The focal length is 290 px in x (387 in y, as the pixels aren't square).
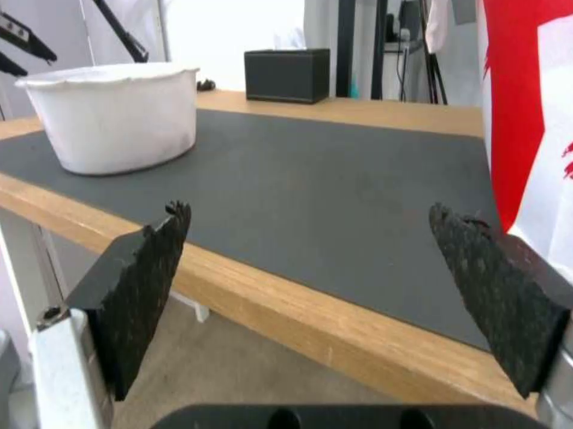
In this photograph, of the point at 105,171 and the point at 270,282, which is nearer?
the point at 270,282

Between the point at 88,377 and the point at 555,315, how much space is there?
0.113 m

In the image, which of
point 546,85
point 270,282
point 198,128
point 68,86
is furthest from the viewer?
point 198,128

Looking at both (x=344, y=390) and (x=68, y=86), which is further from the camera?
(x=344, y=390)

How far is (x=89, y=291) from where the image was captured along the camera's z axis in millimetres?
80

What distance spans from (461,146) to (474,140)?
1.68 inches

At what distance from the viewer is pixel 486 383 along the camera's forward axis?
179mm

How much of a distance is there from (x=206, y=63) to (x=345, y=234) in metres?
0.878

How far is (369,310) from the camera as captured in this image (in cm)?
22.3

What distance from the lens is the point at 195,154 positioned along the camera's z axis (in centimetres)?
50.1

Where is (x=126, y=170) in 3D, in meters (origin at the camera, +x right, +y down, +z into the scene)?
(-0.246, -0.051, 0.448)

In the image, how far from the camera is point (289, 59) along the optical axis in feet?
2.675

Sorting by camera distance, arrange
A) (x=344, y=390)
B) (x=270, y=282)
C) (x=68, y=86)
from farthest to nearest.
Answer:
(x=344, y=390) → (x=68, y=86) → (x=270, y=282)

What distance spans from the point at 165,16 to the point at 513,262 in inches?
46.44

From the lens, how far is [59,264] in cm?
108.2

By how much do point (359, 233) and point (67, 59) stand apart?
1318mm

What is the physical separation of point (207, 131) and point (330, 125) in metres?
0.256

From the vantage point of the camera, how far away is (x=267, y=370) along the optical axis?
1.229 metres

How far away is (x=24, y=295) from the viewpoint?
103.8 centimetres

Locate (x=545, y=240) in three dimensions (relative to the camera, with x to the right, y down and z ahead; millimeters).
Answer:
(173, 13, 194)

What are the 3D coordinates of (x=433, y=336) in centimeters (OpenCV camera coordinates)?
(10.3, 6.4, 20.4)

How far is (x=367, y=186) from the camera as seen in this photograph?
0.380 meters
